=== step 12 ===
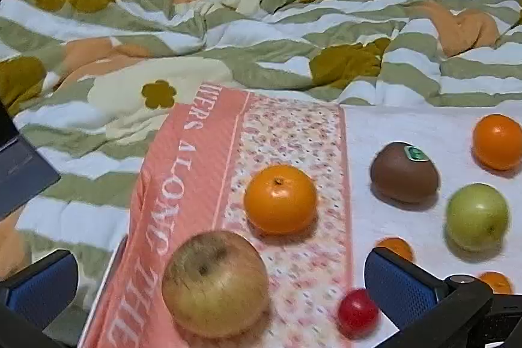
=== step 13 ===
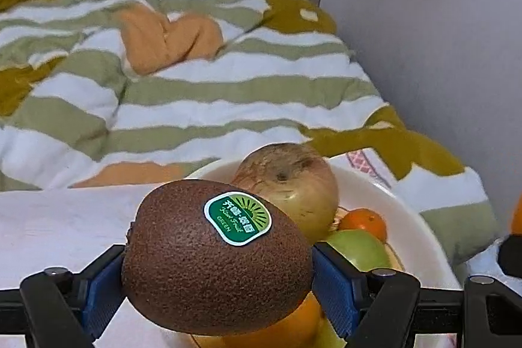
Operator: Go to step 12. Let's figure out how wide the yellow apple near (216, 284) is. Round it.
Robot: 7 centimetres
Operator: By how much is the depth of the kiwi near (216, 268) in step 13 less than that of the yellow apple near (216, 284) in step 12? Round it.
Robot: 15 centimetres
